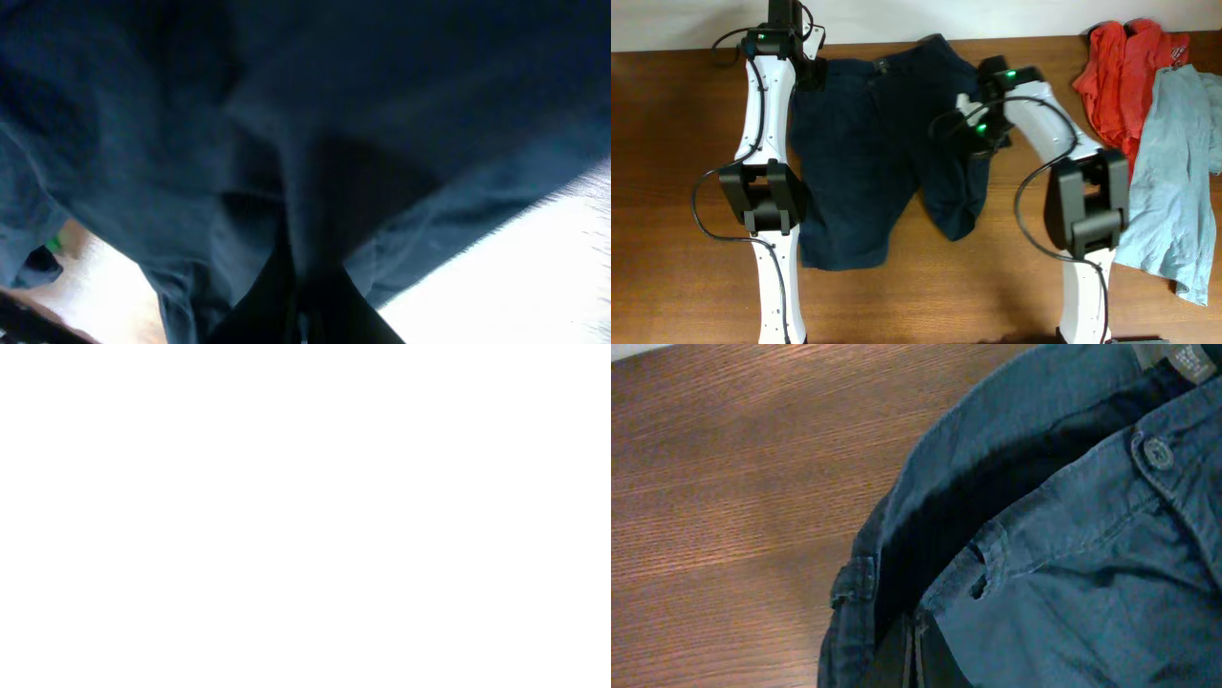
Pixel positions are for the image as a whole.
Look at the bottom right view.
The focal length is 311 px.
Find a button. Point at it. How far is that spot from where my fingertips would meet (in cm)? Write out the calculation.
Where the fingertips would meet: at (914, 626), depth ≈ 9.5 cm
Button: at (1159, 452), depth ≈ 17.4 cm
Ahead = object depth − fingertip depth = 17.4 − 9.5 = 7.9 cm
Right of the fingertips ≈ 13.8 cm
Down from the fingertips ≈ -7.0 cm
Straight-line distance = √(ahead² + right² + down²) = √(7.9² + 13.8² + (-7.0)²) = 17.4 cm
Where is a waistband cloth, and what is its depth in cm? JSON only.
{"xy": [1069, 582], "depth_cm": 18.2}
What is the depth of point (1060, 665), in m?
0.187
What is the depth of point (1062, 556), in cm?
18.0
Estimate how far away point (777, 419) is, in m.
0.197
